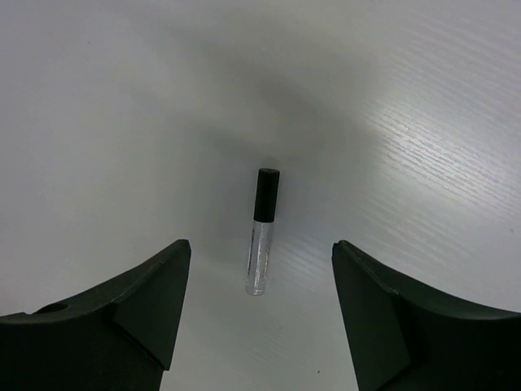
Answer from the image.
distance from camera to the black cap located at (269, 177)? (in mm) 204 millimeters
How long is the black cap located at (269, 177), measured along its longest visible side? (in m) 0.035 meters
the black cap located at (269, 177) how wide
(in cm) 1.3 centimeters
